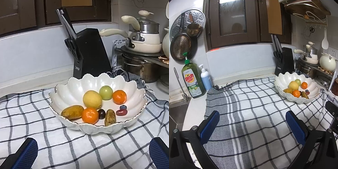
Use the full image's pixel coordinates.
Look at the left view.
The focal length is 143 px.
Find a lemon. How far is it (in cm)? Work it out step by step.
Position in the image: (92, 98)
Endpoints: (82, 97), (102, 101)
Size in the image = sqrt((102 - 82)**2 + (101 - 97)**2) = 20 px
Physical size ~ 6.1 cm
Depth = focal length * physical size / size in the image = 143 * 6.1 / 20 = 43.6 cm
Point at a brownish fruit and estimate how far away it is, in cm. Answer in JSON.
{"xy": [110, 117], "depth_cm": 36.4}
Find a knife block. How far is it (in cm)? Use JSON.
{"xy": [91, 54], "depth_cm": 55.6}
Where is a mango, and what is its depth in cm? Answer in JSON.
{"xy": [72, 112], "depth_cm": 37.2}
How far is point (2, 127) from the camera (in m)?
0.387
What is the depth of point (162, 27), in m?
0.589
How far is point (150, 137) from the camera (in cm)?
34.5
